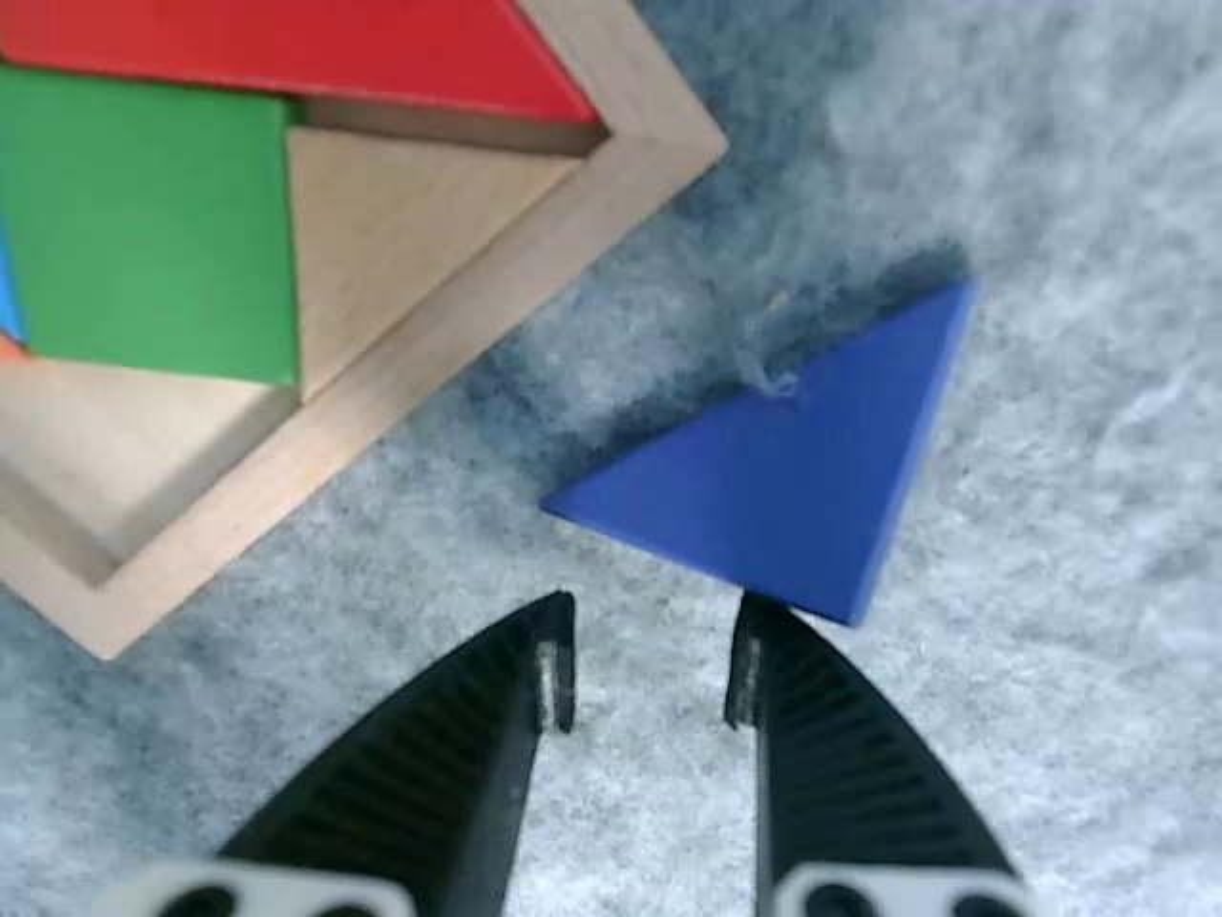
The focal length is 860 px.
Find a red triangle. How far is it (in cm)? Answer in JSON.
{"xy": [472, 56], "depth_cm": 9.7}
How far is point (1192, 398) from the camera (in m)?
0.120
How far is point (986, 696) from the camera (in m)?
0.142
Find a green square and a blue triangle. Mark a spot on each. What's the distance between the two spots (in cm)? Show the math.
Green square: pixel (142, 190), depth ≈ 10.3 cm
Blue triangle: pixel (774, 495), depth ≈ 12.0 cm
Difference in the image plane ≈ 8.7 cm
Depth difference = 12.0 - 10.3 = 1.7 cm
Total distance = √(difference in the image plane² + depth difference²) = √(8.7² + 1.7²) = 8.9 cm
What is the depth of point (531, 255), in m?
0.107
